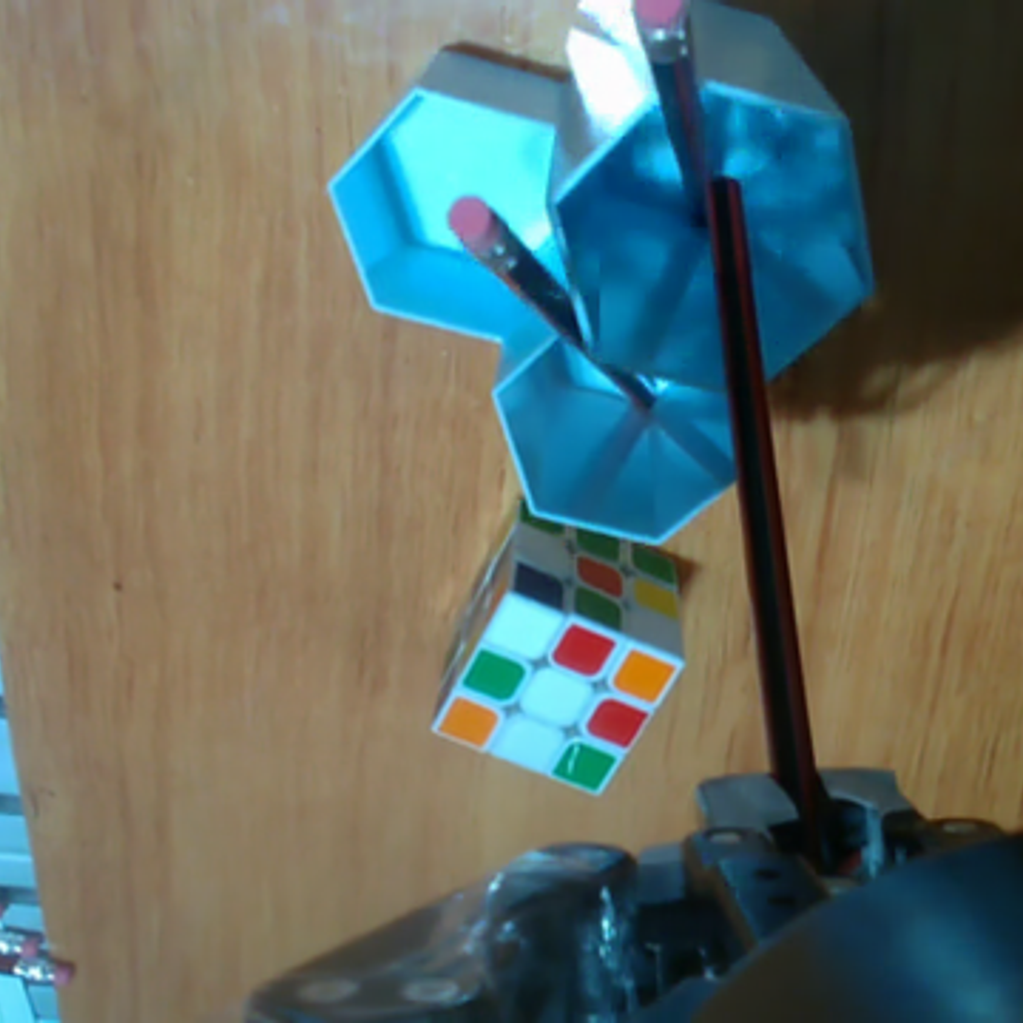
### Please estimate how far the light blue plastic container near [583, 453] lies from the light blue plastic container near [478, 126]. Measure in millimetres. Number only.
91

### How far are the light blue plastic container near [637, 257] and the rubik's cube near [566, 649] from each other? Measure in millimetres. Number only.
129

